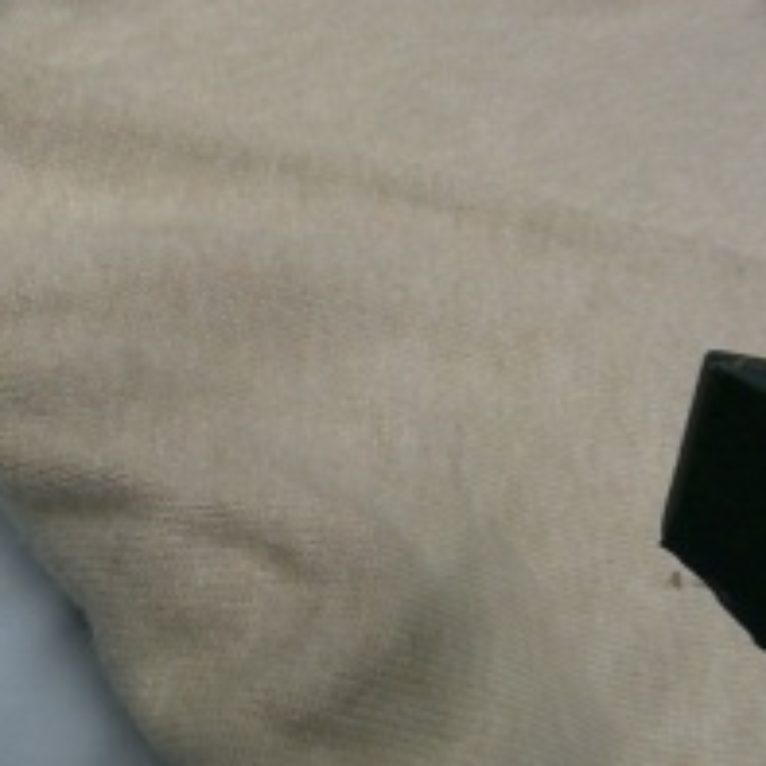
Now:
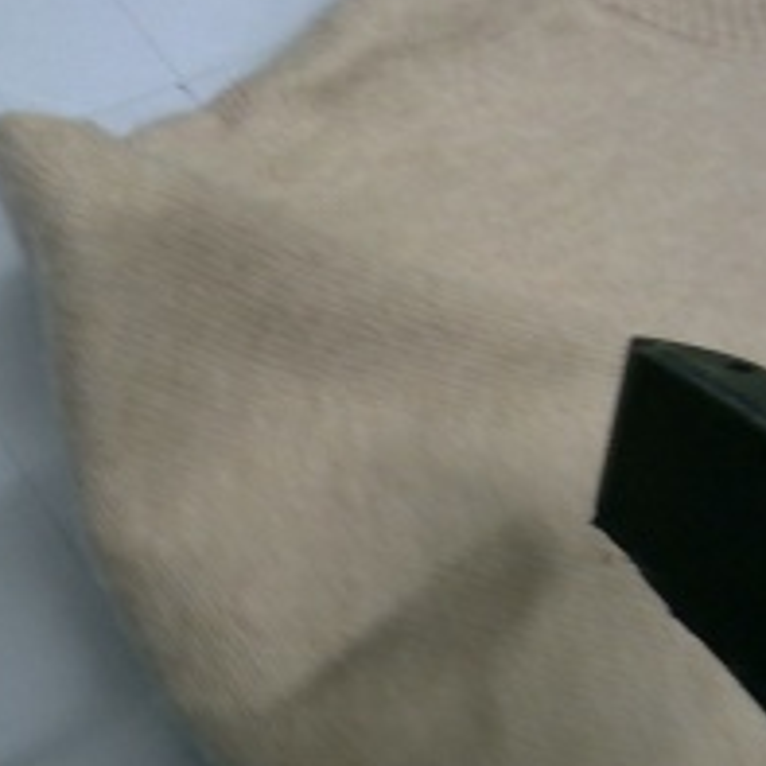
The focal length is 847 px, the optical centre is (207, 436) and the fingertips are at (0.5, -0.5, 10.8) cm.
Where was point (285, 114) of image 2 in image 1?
[38, 6]
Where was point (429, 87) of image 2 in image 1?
out of view
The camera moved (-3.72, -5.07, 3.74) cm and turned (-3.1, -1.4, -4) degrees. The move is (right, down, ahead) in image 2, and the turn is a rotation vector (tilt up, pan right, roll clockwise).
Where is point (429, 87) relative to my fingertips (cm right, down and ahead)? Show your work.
In image 1: out of view, so can't triangulate
Depth by eye ≈ 15.3 cm
Right of the camera = (x - centre x) · depth / focal length = (429 - 207) · 15.3 / 847 = 4.0 cm
Down from the camera = (y - centre y) · depth / focal length = (87 - 436) · 15.3 / 847 = -6.3 cm
Offset = (right, down, depth) - fingertips = (4.0, -6.3, 15.3) - (0.5, -0.5, 10.8) = (3.5, -5.8, 4.5) cm
If I closed now, would that point be between the fingertips? no
